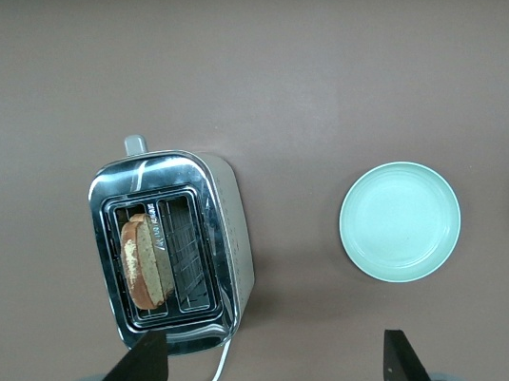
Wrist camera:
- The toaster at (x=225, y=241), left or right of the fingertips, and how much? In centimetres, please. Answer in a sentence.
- The arm's lateral step to align the jaws with the toaster at (x=225, y=241) is 7.9 cm left.
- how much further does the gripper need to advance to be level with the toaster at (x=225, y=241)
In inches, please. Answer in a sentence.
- The forward distance from the fingertips along the tool axis to the toaster at (x=225, y=241) is 10.9 in.
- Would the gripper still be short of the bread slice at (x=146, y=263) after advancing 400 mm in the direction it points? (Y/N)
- N
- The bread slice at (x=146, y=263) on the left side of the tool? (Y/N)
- Y
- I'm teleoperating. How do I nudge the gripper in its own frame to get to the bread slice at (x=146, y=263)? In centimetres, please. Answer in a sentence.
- In the end effector's frame, the offset from the fingertips to the bread slice at (x=146, y=263) is 15.9 cm left, 3.0 cm down and 23.7 cm forward.
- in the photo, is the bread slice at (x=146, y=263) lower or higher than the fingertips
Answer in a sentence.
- In the photo, the bread slice at (x=146, y=263) appears higher than the fingertips.
